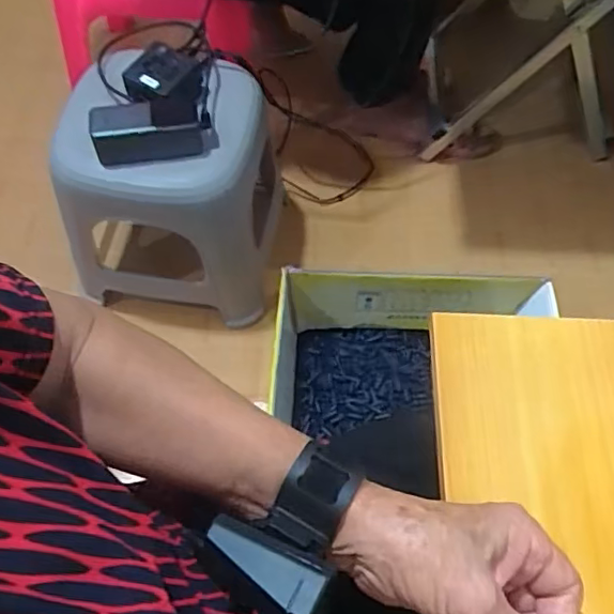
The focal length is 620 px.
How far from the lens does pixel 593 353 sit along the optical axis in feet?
1.477

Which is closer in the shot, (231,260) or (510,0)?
(231,260)

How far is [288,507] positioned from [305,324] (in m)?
0.629

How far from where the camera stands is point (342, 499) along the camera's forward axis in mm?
324

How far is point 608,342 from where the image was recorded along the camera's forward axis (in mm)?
453

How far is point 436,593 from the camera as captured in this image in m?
0.295

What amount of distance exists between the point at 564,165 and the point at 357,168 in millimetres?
424

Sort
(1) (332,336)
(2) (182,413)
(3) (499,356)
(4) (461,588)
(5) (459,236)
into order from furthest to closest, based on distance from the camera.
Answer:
(5) (459,236) → (1) (332,336) → (3) (499,356) → (2) (182,413) → (4) (461,588)

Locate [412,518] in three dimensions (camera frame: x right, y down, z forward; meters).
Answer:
(0.054, 0.107, 0.315)

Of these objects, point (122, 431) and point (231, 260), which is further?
point (231, 260)

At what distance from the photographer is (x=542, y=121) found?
1261mm

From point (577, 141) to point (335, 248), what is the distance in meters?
0.544

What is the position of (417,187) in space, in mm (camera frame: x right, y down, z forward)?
(209, -225, 1167)

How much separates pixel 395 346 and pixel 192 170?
1.327 feet

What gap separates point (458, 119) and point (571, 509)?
0.863 meters

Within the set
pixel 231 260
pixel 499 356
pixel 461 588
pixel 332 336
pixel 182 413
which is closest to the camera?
pixel 461 588

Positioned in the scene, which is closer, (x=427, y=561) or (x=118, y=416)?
(x=427, y=561)

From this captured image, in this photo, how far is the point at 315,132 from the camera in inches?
48.20

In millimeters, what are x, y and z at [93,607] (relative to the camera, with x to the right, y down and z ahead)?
(-95, 134, 277)

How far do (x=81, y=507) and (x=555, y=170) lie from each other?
1.198 metres

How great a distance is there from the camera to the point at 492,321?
0.459m

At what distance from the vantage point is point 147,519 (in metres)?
0.346

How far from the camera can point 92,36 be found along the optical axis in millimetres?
1065
